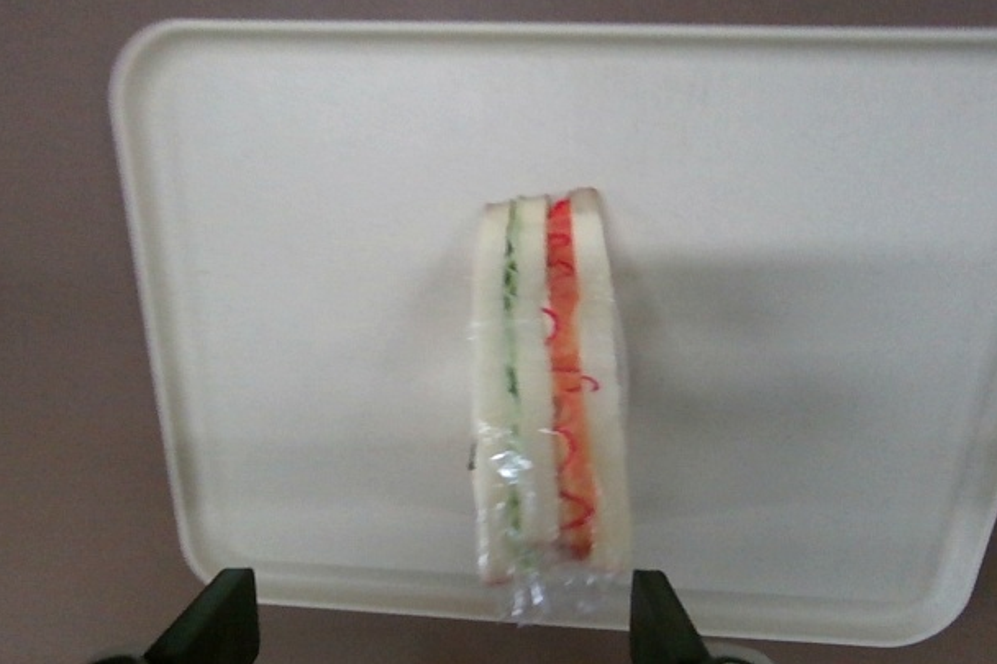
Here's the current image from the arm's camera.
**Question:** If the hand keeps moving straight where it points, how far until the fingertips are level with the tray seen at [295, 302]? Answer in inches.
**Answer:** 5.2 inches

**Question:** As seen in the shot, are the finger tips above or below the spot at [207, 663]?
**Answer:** above

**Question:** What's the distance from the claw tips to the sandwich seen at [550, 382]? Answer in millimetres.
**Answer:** 65 millimetres

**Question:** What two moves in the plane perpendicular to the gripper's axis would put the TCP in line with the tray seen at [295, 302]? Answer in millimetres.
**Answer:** 76 millimetres left, then 63 millimetres up

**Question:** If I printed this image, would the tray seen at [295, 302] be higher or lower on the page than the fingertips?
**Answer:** higher

